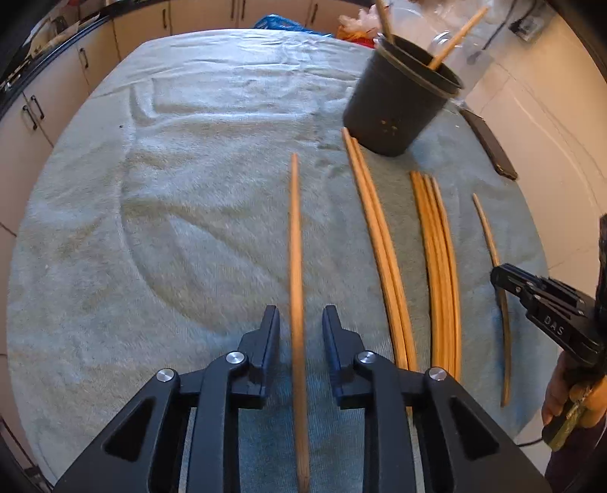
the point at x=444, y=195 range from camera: 7.9 inches
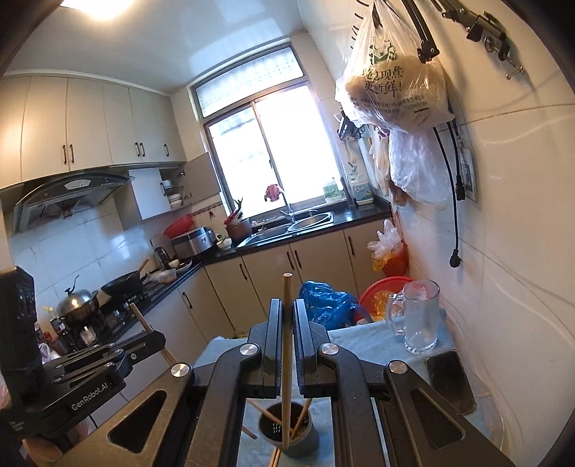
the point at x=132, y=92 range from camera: 48.4 inches
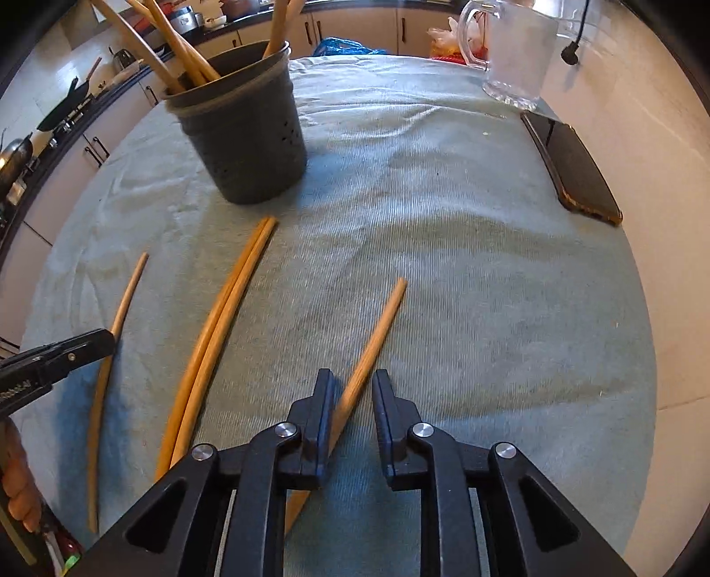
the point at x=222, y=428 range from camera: 4.9 inches
